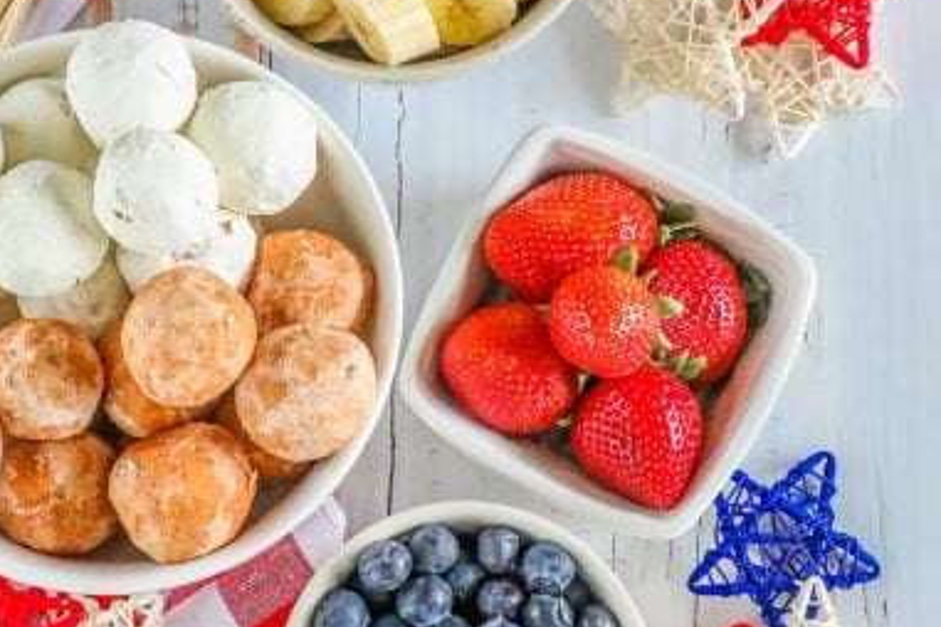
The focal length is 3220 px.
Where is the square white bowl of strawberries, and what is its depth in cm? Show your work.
Location: (608, 332)
Edge pixels: (426, 307), (791, 361)
Apparent size = sqrt((791 - 426)**2 + (361 - 307)**2) = 369 px
Physical size ~ 9.8 cm
Distance = focal length * physical size / apparent size = 3220 * 9.8 / 369 = 85.5 cm
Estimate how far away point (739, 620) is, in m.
0.900
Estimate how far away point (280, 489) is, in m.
0.827
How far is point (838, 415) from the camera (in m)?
0.910
